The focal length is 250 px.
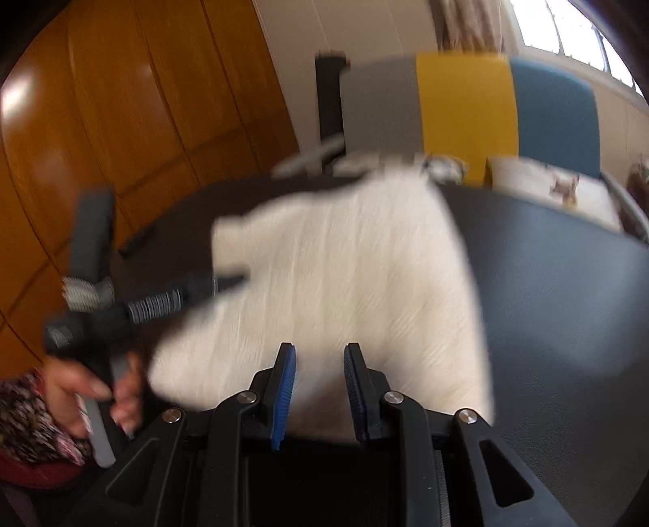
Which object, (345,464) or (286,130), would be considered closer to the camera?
(345,464)

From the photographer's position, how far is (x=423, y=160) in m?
0.737

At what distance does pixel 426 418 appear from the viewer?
2.55 inches

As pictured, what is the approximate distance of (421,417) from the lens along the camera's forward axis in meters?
0.065

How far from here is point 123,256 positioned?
2.115 ft

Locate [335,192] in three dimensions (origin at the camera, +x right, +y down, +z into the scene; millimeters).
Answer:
(33, -184, 480)

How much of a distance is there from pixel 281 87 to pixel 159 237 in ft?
4.382

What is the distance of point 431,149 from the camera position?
811 millimetres

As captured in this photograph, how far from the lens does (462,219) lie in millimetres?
317

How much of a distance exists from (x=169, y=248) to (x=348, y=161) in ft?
2.306

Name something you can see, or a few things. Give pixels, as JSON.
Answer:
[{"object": "sweater", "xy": [344, 276]}, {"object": "wooden wardrobe", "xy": [121, 122]}, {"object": "table", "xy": [568, 304]}]

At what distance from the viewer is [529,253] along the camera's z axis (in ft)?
0.767

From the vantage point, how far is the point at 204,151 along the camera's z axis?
1044 millimetres

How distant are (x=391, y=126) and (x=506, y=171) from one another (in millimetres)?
509

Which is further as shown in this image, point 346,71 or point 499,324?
point 346,71

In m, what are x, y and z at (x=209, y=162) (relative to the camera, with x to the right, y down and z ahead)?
(-0.565, -0.624, 1.087)

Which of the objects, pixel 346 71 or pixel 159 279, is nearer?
pixel 159 279

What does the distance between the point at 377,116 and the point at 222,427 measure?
45.10 inches
